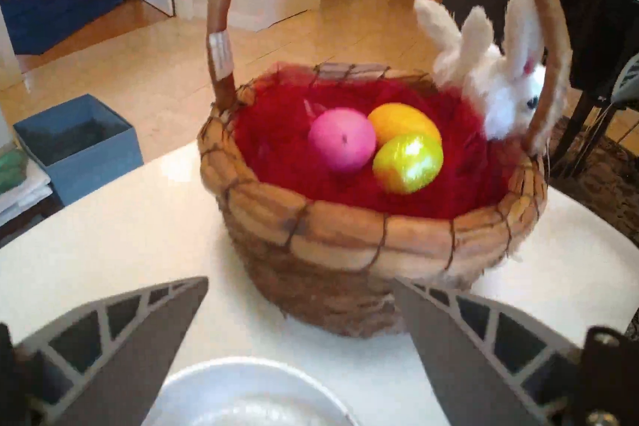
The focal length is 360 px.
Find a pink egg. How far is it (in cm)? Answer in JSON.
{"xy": [340, 134], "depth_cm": 20.9}
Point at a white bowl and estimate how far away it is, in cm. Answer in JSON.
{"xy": [254, 416], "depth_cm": 20.4}
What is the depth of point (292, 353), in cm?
25.0
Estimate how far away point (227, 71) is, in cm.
24.3
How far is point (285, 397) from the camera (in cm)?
19.9
